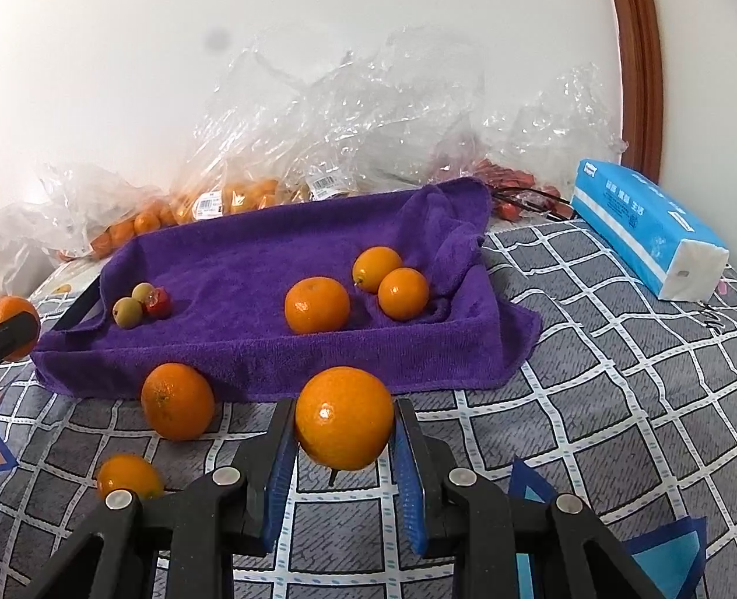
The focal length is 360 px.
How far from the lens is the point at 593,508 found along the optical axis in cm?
11.2

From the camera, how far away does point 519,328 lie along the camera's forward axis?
0.677 ft

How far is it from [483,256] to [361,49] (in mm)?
345

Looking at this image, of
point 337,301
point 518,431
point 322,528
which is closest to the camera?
point 322,528

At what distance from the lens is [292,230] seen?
1.139 ft

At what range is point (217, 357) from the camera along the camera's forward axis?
17.3cm

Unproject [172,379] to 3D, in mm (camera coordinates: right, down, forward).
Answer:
(-98, 40, 158)

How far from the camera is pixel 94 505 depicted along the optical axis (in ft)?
0.41

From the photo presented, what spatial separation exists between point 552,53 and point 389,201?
0.38 metres

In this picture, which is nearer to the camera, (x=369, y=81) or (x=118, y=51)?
(x=369, y=81)

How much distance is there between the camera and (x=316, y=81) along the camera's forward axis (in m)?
0.42

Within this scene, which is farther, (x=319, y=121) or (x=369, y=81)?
(x=319, y=121)

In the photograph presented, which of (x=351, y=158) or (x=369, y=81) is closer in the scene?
(x=369, y=81)

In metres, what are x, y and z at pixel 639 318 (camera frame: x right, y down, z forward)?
(0.184, 0.010, 0.192)

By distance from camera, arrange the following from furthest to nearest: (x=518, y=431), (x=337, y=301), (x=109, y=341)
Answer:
(x=109, y=341) → (x=337, y=301) → (x=518, y=431)

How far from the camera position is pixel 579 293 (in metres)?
0.23

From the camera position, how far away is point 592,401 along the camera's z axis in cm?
14.9

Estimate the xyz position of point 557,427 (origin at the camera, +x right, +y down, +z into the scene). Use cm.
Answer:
(9.1, 5.9, 14.7)

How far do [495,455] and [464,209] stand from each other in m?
0.26

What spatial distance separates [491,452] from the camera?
147mm

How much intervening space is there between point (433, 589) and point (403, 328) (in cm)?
11.8

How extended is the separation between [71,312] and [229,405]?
0.20m

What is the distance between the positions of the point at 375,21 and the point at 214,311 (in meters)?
0.43
